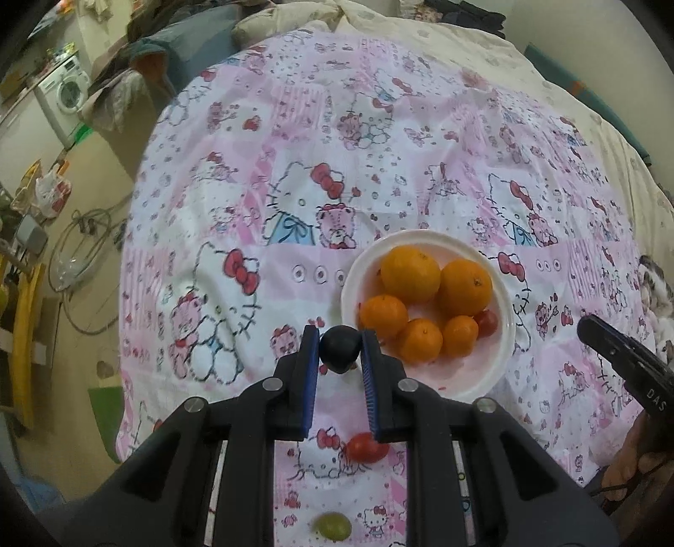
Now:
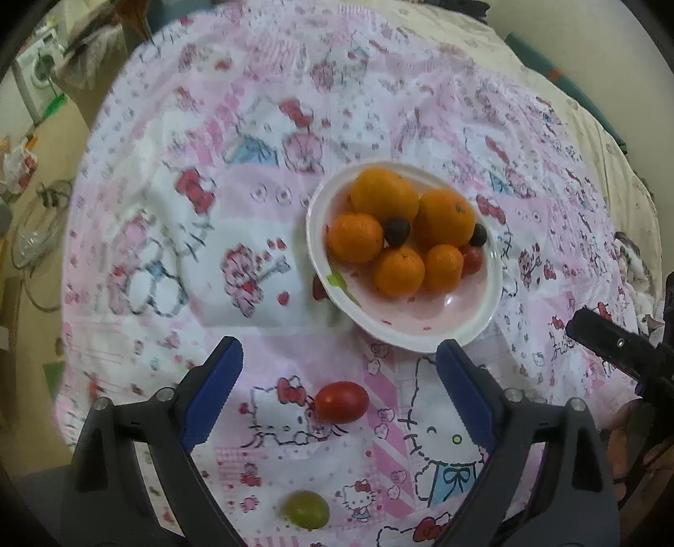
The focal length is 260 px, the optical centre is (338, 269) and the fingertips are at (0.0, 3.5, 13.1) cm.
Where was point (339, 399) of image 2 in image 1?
[365, 445]
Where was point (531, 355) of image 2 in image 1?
[538, 403]
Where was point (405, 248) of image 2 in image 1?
[426, 323]
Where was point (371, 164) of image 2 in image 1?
[399, 236]
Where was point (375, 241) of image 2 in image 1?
[400, 320]
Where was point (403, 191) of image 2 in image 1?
[425, 272]
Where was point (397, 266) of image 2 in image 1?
[418, 340]
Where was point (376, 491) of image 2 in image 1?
[390, 514]
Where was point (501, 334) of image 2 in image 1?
[510, 388]
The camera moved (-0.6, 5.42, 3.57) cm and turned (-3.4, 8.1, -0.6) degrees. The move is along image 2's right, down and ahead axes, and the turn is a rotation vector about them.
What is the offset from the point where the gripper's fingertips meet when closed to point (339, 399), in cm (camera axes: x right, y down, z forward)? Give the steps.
Match in image 1: (365, 445)
Lens distortion: too large to triangulate
Depth by eye ~ 15.9 cm
Right of the camera ~ 0.1 cm
Down from the camera ~ 8.7 cm
From the fingertips = (right, down, depth) - fingertips = (0.1, 8.7, 15.9) - (0.0, 3.5, 13.1) = (0.1, 5.2, 2.8) cm
Would closing now pinch that exact spot? no
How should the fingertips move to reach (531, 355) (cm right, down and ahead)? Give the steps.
Match in image 1: (538, 403)
Lens distortion: too large to triangulate
Depth by eye ~ 20.9 cm
Right of the camera ~ 20.6 cm
Down from the camera ~ 9.2 cm
From the fingertips = (right, down, depth) - fingertips = (20.6, 9.2, 20.9) - (0.0, 3.5, 13.1) = (20.6, 5.7, 7.8) cm
Would closing now pinch that exact spot? no
